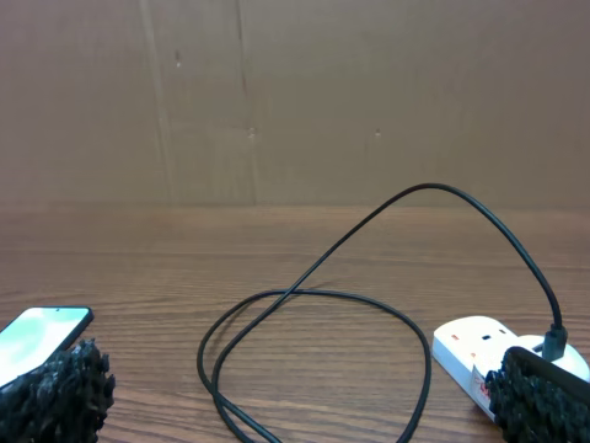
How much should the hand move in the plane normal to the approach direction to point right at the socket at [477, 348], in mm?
right 132mm and down 149mm
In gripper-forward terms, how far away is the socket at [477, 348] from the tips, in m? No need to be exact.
0.17m
